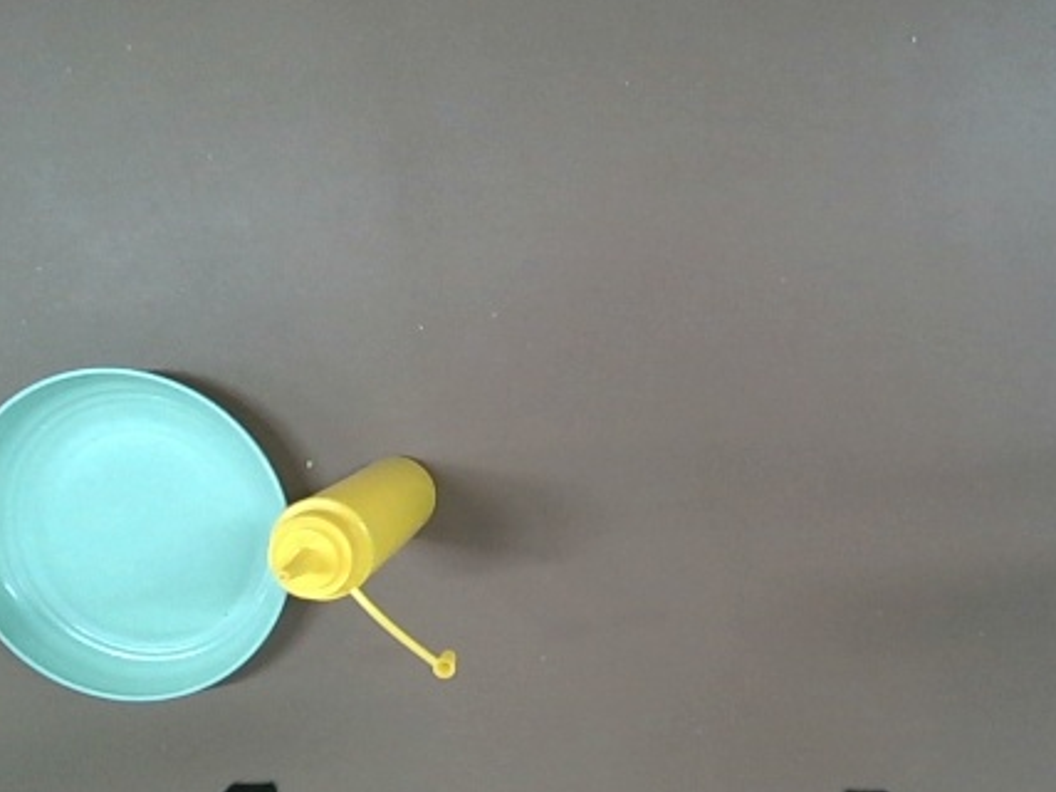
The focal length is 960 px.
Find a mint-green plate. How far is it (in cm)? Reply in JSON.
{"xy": [117, 506], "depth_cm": 56.8}
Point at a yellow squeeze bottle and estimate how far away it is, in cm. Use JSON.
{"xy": [337, 533], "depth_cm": 41.9}
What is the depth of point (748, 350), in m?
0.549
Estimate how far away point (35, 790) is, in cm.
60.6
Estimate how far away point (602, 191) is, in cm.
53.5
